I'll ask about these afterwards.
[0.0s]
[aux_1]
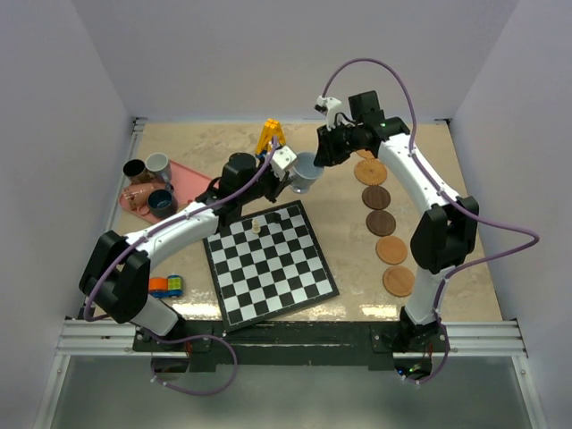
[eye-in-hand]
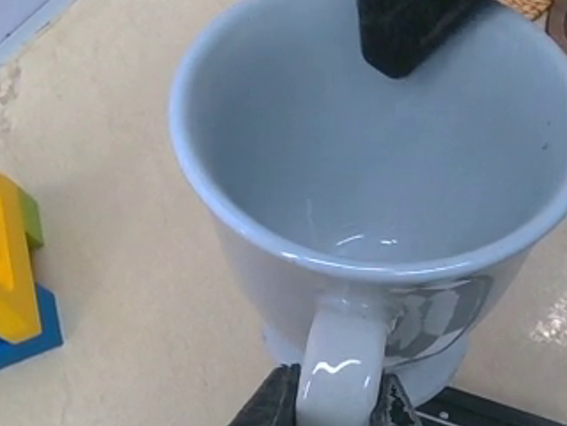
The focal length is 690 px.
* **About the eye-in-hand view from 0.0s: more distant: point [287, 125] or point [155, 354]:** point [155, 354]
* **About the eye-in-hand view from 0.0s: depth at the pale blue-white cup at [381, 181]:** 18.9cm
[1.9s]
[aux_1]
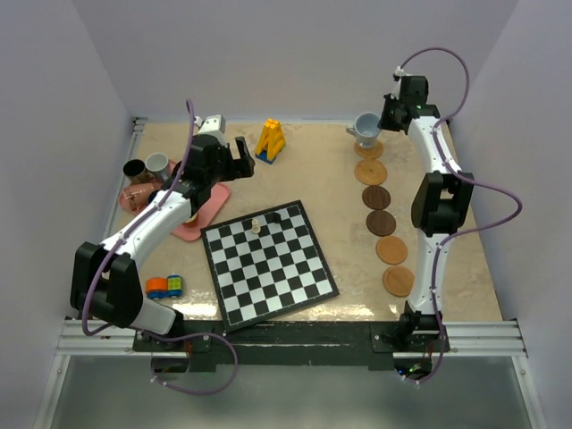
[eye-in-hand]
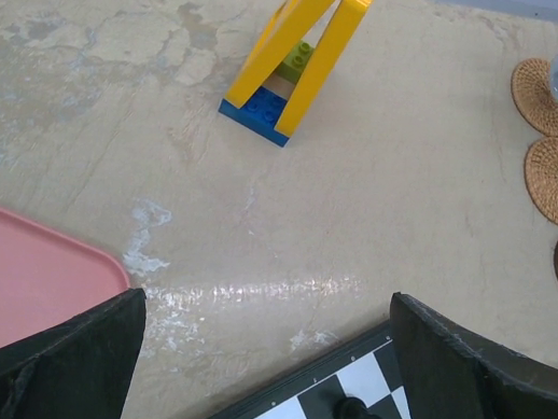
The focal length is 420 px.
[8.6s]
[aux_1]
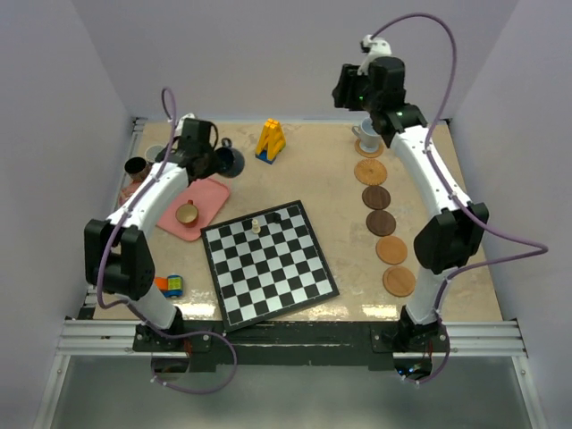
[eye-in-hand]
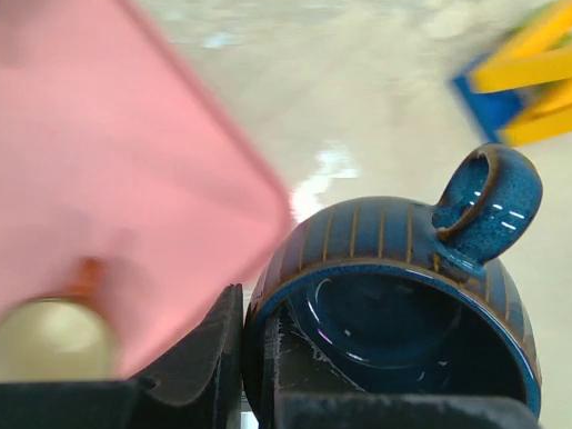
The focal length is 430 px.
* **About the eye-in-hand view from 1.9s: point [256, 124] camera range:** 35.9cm
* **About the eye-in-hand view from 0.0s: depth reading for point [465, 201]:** 17.5cm
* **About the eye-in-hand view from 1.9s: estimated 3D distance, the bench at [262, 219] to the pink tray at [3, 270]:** 18.8cm
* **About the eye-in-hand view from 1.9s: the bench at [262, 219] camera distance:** 35.2cm
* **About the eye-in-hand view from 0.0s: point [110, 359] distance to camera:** 36.9cm
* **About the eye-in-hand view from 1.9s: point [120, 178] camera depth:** 32.7cm
